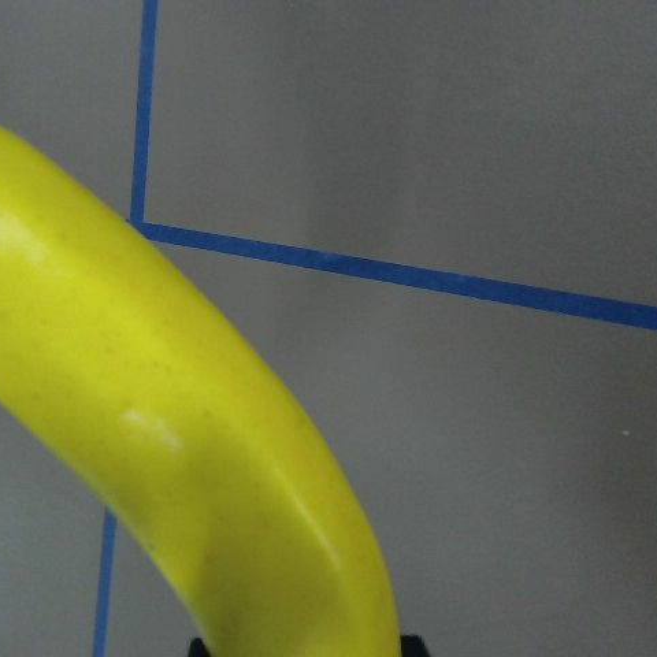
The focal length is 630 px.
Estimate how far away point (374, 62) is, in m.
0.310
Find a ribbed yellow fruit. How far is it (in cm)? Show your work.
Location: (39, 290)
Edges: (41, 438), (201, 294)
Span in the image = sqrt((201 - 41)^2 + (438 - 294)^2) = 215 px
Actual span ≈ 3.5 cm
Distance = focal length * actual span / span in the image = 630 * 3.5 / 215 = 10.3 cm
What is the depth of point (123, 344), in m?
0.095
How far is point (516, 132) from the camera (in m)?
0.287
